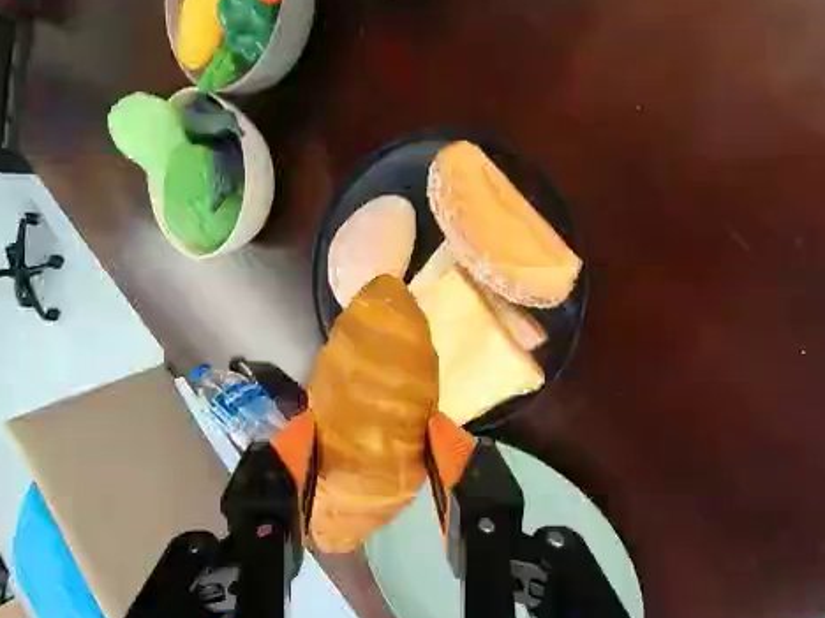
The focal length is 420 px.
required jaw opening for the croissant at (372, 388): 4.9 cm
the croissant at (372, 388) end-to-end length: 10.9 cm
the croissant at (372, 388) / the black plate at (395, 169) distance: 26.9 cm
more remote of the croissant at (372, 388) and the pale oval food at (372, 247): the pale oval food
